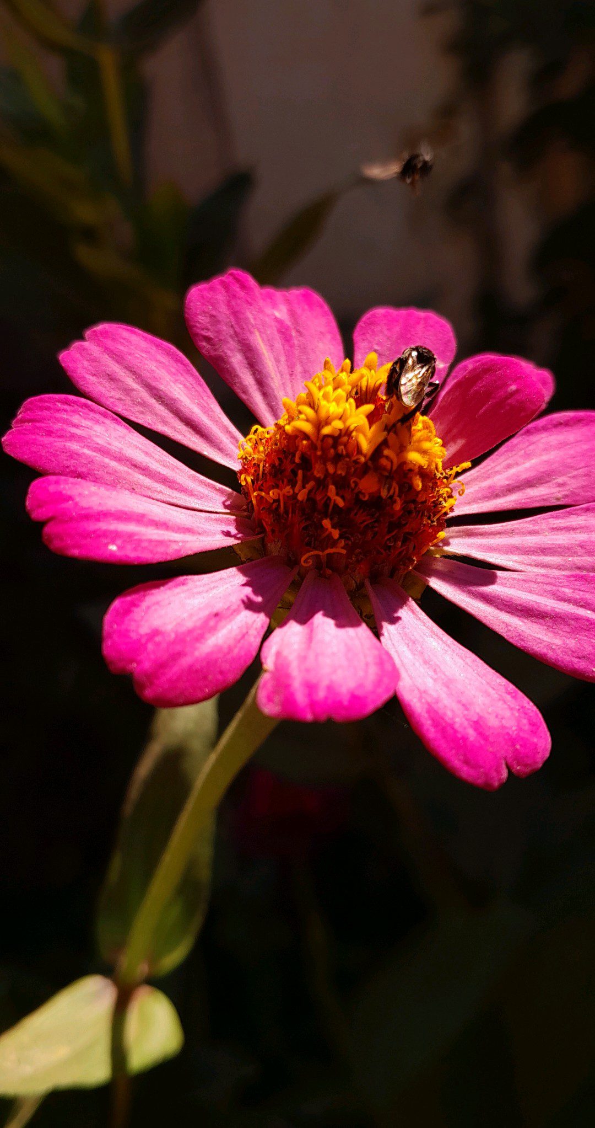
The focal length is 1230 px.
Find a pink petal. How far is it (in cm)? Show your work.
Position in the image: (124, 523)
Edge pixels: (27, 510), (253, 537)
Span in pixels = √((253 - 27)² + (537 - 510)²) = 228 px
Real span ≈ 2.0 cm
Distance from the camera = focal length · real span / span in pixels = 1230 · 2.0 / 228 = 10.8 cm
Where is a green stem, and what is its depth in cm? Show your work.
Position in the image: (188, 829)
Edge pixels: (118, 983), (256, 683)
Span in pixels = √((256 - 118)² + (983 - 683)²) = 330 px
Real span ≈ 3.3 cm
Distance from the camera = focal length · real span / span in pixels = 1230 · 3.3 / 330 = 12.3 cm
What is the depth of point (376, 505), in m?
0.13
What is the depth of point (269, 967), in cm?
18.5
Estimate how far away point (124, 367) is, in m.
0.13
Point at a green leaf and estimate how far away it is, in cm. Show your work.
Position in the image: (153, 834)
Edge pixels: (149, 973), (185, 707)
Span in pixels = √((185 - 149)² + (973 - 707)²) = 268 px
Real span ≈ 3.1 cm
Distance from the camera = focal length · real span / span in pixels = 1230 · 3.1 / 268 = 14.2 cm
